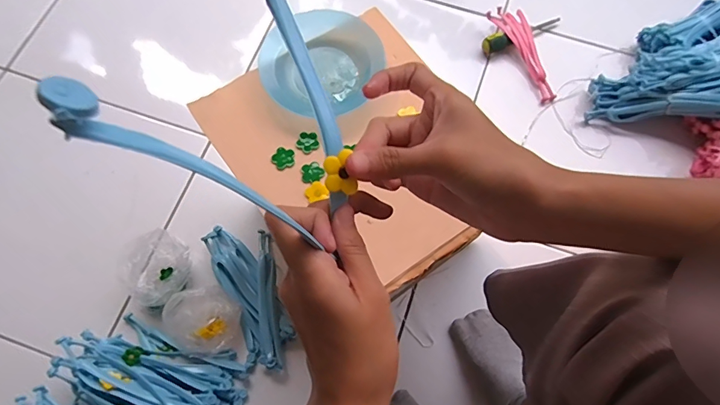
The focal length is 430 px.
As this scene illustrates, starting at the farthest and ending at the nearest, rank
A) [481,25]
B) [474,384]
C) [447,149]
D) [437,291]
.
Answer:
[481,25], [437,291], [474,384], [447,149]

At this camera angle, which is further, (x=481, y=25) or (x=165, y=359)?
(x=481, y=25)

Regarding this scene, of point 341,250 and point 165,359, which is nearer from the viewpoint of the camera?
point 341,250

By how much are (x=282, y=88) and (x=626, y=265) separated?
13.80 inches

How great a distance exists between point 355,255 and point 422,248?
7.94 inches

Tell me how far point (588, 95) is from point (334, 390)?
70.4 centimetres

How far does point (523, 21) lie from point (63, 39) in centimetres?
81.8

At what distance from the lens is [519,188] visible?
0.217 meters

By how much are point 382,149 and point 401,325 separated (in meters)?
0.442

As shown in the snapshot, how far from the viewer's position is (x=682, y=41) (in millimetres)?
701

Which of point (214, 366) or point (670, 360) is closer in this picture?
point (670, 360)

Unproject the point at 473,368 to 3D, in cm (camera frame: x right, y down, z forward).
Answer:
(15.7, 22.8, 57.1)

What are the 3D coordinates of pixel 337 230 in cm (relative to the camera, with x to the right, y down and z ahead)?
(-1.2, 1.6, 23.7)

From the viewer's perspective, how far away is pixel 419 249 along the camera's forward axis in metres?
0.423

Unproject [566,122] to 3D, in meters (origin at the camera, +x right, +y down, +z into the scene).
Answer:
(0.349, -0.134, 0.725)

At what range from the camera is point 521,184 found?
0.216 metres

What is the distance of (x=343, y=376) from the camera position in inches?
8.47

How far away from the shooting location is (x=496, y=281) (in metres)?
0.456

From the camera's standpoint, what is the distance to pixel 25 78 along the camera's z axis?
2.568 ft

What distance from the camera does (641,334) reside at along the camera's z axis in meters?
0.253

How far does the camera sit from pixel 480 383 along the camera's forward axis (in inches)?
22.19

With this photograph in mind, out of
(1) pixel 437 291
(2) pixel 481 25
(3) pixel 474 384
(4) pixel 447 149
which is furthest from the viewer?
(2) pixel 481 25

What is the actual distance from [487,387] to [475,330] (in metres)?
0.076
